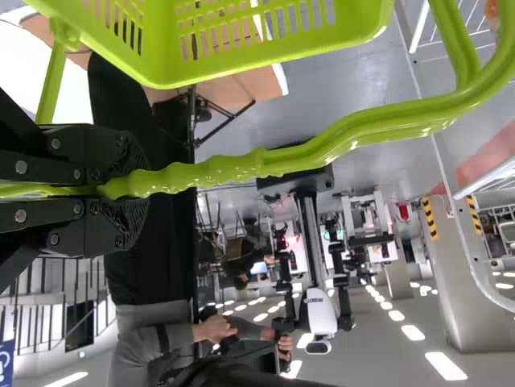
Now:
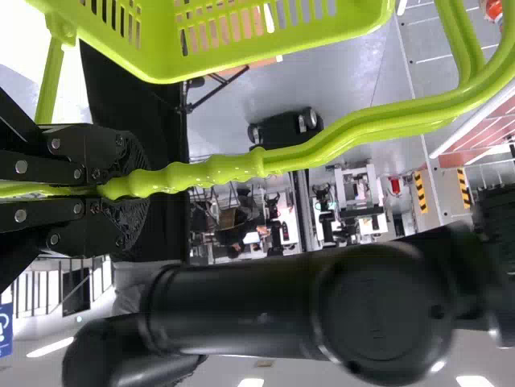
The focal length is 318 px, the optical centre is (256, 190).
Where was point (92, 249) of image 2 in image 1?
on the gripper
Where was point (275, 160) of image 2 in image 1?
moved
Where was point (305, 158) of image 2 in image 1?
moved
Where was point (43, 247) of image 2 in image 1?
on the gripper
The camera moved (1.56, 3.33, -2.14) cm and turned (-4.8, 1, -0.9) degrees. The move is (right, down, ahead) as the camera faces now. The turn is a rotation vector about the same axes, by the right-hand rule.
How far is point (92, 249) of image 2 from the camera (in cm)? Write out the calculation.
In image 1: it moves with the camera, so can't triangulate
Depth ~ 17.1 cm
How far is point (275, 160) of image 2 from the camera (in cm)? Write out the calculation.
In image 1: it moved, so can't triangulate
Depth ~ 16.5 cm
